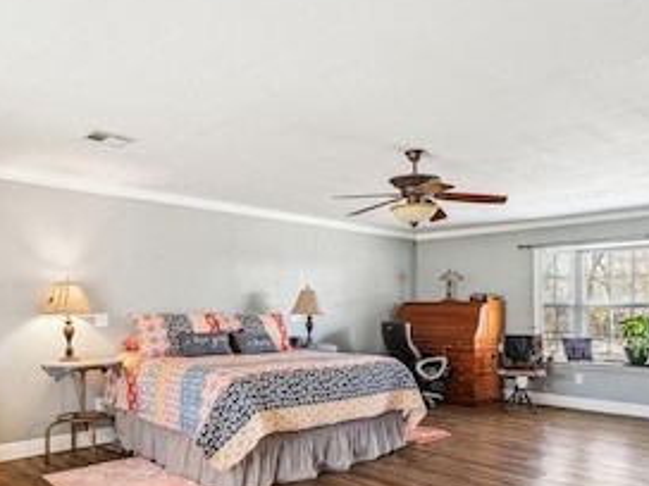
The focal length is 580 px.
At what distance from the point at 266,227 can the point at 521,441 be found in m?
3.67

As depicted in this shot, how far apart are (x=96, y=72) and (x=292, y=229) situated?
4.37 m

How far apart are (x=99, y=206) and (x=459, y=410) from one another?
15.3 ft

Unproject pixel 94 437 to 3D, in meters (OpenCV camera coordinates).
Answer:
(-2.09, 1.79, 4.99)

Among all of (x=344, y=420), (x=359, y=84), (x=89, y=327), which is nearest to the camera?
(x=359, y=84)

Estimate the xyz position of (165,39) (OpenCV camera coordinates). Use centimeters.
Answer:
(-69, -86, 264)

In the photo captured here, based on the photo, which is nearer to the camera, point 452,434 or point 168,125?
point 168,125

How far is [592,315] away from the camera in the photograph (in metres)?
7.14

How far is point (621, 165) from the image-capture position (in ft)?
15.5

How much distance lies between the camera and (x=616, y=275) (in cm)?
701

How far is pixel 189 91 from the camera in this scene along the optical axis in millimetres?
3218

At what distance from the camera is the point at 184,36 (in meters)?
2.62

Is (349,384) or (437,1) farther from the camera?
(349,384)

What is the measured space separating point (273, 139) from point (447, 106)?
1243 millimetres

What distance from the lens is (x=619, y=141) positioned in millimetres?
4106

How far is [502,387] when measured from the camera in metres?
7.45

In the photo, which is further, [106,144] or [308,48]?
[106,144]

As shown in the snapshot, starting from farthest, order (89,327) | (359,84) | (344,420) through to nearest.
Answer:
1. (89,327)
2. (344,420)
3. (359,84)

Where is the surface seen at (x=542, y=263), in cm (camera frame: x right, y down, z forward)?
(282, 33, 751)

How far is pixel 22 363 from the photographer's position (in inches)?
187

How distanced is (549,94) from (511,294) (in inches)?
192

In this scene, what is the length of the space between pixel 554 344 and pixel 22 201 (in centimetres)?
623

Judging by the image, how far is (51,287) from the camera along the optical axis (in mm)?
4972
